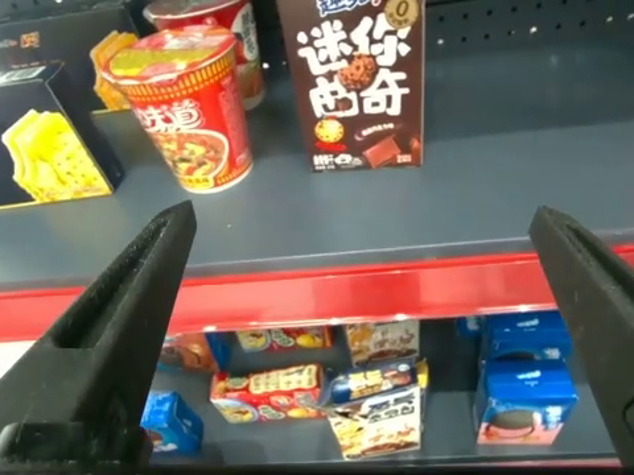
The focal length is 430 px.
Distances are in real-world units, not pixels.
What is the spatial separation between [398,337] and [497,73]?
33.7cm

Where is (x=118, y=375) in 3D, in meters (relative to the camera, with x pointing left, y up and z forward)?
(0.036, -0.025, 0.078)

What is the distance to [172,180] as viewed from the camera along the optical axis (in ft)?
1.14

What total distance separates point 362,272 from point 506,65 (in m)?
0.29

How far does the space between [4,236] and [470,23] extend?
449 mm

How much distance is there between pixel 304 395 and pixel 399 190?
1.065ft

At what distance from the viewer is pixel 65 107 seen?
297 mm

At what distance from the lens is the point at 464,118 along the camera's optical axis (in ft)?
1.20

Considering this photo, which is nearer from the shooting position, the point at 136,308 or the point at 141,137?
the point at 136,308

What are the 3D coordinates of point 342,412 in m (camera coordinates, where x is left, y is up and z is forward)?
(-0.027, -0.184, 0.452)

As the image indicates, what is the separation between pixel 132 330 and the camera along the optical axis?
0.09 m

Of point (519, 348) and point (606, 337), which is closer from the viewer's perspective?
point (606, 337)

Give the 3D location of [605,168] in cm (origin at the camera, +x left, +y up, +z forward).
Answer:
(-20.5, 4.9, 30.3)

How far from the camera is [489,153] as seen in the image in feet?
1.07

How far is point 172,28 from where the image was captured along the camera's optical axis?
1.125ft

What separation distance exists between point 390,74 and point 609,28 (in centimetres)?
32.1

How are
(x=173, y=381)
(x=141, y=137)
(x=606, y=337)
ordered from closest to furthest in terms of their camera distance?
(x=606, y=337), (x=141, y=137), (x=173, y=381)

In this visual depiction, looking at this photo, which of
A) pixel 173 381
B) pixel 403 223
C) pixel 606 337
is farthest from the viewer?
pixel 173 381

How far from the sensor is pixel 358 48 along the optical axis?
0.26m

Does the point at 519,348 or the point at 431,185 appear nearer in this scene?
the point at 431,185

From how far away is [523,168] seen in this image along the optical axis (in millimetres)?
312

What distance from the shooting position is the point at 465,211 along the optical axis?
0.28 m

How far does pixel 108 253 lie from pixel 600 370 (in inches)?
11.48
